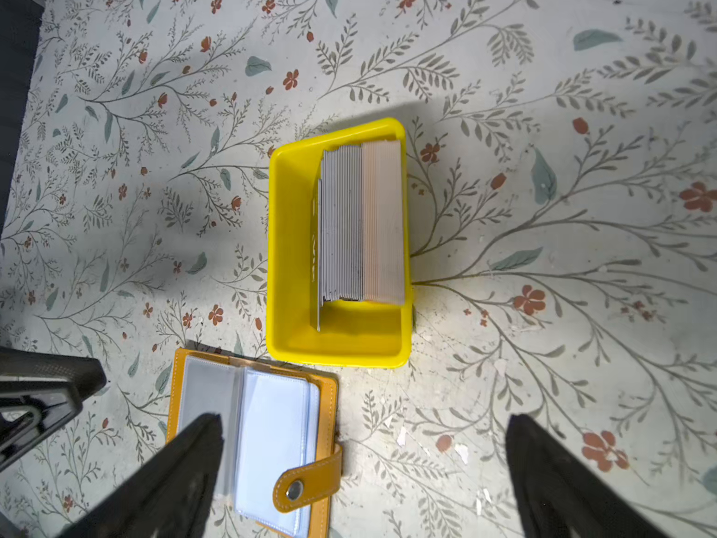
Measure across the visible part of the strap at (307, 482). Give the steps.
Actual span ≈ 4.4 cm
Edges: (274, 502), (341, 464)
Apparent span = sqrt((341 - 274)^2 + (502 - 464)^2) = 77 px
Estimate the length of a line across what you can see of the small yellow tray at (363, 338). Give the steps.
Actual span ≈ 13.1 cm
Edges: (338, 365), (343, 130)
Apparent span = sqrt((343 - 338)^2 + (365 - 130)^2) = 235 px
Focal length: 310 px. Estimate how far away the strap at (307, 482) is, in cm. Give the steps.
Distance from the camera = focal length * actual span / apparent span = 310 * 4.4 / 77 = 17.7 cm
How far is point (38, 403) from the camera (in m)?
0.135
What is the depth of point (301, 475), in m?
0.181
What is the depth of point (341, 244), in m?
0.178
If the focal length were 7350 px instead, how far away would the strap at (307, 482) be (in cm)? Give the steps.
Distance from the camera = focal length * actual span / apparent span = 7350 * 4.4 / 77 = 420.0 cm
